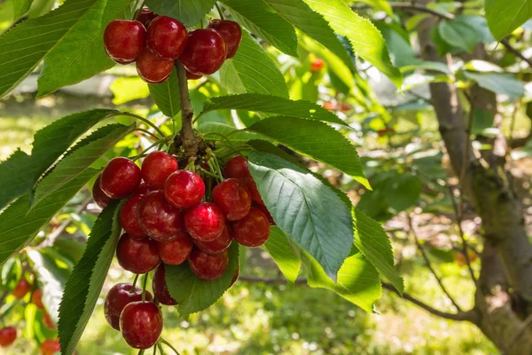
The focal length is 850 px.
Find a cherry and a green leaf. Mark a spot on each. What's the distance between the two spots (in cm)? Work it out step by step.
Cherry: at (160, 217), depth ≈ 41.5 cm
Green leaf: at (272, 106), depth ≈ 43.8 cm
Offset across the image ≈ 7.8 cm
Depth offset = 43.8 - 41.5 = 2.3 cm
Straight-line distance = sqrt(offset across the image^2 + depth offset^2) = sqrt(7.8^2 + 2.3^2) = 8.1 cm
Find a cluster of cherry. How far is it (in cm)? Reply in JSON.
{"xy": [176, 231], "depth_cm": 42.4}
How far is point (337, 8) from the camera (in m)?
0.464
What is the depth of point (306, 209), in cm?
39.4
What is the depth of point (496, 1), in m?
0.495
